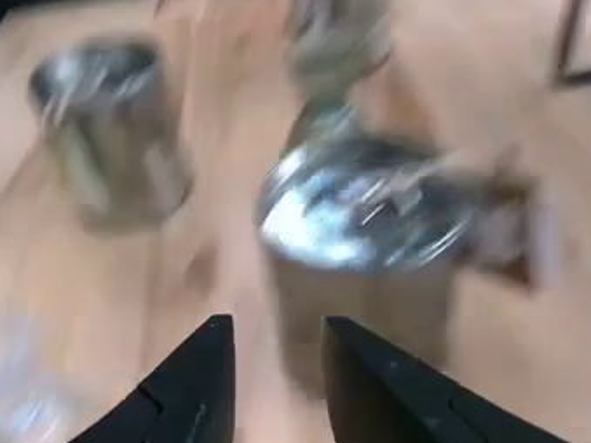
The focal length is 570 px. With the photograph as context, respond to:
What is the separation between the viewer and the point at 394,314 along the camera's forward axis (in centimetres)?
20.3

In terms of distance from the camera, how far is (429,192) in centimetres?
20.6

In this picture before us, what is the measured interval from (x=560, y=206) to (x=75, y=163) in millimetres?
267

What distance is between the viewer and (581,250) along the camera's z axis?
30.4cm

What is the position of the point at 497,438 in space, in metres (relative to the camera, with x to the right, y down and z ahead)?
(0.022, 0.024, 0.063)

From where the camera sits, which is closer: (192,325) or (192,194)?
(192,325)

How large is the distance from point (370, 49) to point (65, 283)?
28.7cm

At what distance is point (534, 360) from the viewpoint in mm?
259

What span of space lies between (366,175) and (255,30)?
36.7 centimetres

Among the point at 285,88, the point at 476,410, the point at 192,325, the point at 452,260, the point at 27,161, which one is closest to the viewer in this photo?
the point at 476,410

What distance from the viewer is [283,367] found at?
265 mm

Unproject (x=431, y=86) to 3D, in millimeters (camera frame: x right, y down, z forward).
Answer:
(99, -100, 436)

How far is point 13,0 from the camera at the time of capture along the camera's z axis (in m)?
0.653

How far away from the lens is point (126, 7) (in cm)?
62.4

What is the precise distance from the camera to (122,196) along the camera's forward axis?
1.073 ft

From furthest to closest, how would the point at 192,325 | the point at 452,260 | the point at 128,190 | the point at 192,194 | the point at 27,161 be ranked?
the point at 27,161, the point at 192,194, the point at 128,190, the point at 192,325, the point at 452,260

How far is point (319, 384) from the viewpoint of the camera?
257 millimetres

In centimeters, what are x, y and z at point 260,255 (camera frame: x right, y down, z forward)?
(-2.1, 1.9, 32.0)

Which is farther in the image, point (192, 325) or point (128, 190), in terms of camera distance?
point (128, 190)

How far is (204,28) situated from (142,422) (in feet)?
1.784

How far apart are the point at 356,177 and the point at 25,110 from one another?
1.221 ft

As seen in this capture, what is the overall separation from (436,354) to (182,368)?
7.45 inches
